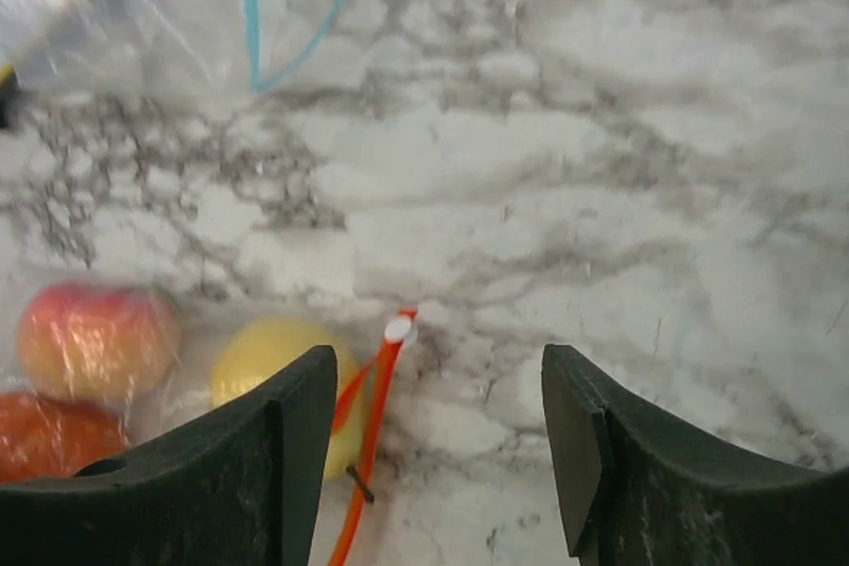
The side offset from the fingertips to the red-orange tomato at (49, 439) works out to 21.9 centimetres to the left.
The sideways correction needed to align the end effector with the yellow lemon is 8.7 centimetres to the left.
